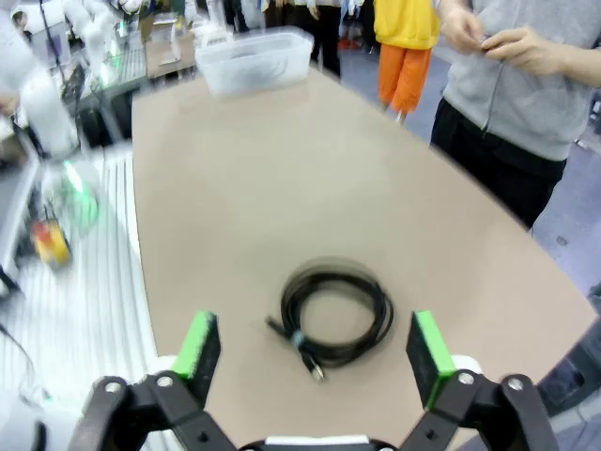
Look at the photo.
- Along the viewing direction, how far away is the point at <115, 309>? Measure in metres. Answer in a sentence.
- The range from the camera to the point at <115, 309> is 0.61 m.
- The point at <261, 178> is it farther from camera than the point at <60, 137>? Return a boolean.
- false
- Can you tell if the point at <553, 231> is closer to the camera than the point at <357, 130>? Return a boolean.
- false
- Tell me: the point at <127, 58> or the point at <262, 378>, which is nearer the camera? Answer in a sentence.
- Looking at the point at <127, 58> and the point at <262, 378>, the camera sits closer to the point at <262, 378>.
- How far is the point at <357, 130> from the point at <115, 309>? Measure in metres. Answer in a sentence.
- The actual distance between the point at <357, 130> and the point at <115, 309> is close to 0.64 m.
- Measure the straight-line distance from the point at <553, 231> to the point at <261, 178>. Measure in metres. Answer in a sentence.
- The distance from the point at <553, 231> to the point at <261, 178> is 1.86 m.
